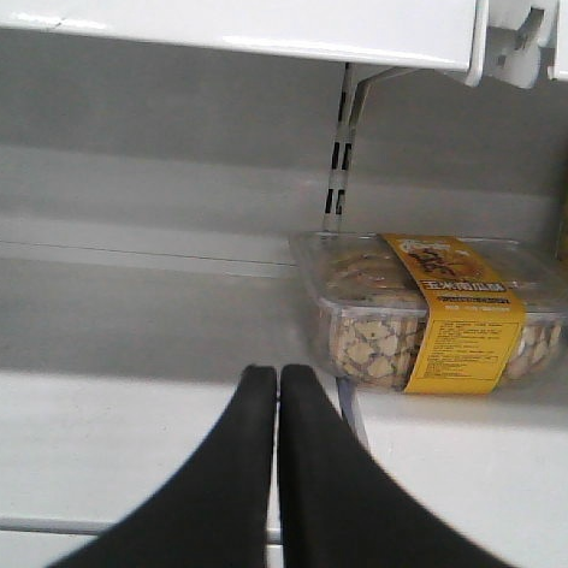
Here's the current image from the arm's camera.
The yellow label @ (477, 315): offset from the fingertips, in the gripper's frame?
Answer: 5.6 in to the right, then 4.8 in down, then 11.4 in forward
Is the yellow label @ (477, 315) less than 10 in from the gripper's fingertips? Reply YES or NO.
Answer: NO
